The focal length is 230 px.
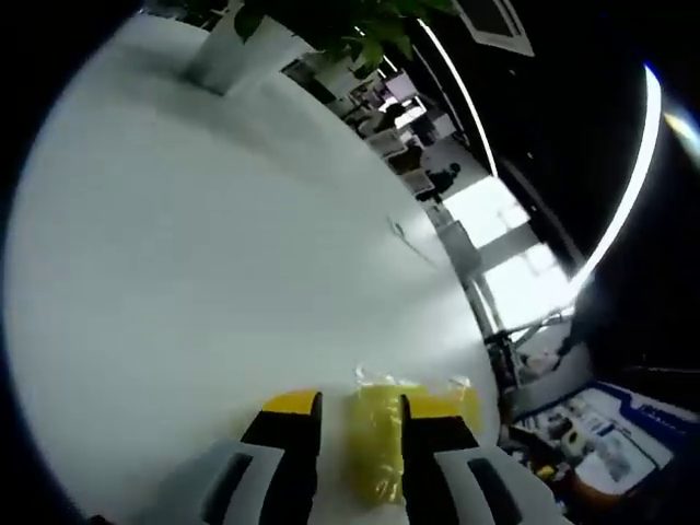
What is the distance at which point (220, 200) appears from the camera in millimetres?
142

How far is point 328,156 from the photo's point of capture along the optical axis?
378 mm

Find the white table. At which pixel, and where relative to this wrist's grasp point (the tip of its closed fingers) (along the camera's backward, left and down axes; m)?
[219, 275], offset (0.003, 0.084, -0.057)

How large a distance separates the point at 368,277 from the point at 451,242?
1461 millimetres

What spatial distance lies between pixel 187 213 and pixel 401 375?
24.8cm

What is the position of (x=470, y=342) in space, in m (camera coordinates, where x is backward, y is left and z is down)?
(-0.653, -0.340, 0.177)

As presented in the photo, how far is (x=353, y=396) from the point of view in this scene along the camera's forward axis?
166 millimetres

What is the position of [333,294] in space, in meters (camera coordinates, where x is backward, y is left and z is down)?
(-0.207, 0.026, 0.008)

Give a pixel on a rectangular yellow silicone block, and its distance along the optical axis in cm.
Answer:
(378, 454), 11.6 cm

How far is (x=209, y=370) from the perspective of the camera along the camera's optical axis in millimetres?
92

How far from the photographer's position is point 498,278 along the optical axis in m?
4.240

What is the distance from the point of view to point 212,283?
115mm

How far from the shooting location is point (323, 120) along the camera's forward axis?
19.61 inches

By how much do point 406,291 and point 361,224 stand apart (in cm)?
12.6

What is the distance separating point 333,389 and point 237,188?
178 mm

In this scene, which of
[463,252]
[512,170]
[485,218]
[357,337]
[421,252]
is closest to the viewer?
[357,337]

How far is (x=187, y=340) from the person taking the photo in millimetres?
89

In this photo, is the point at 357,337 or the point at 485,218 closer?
the point at 357,337

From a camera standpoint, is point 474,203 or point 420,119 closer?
point 420,119
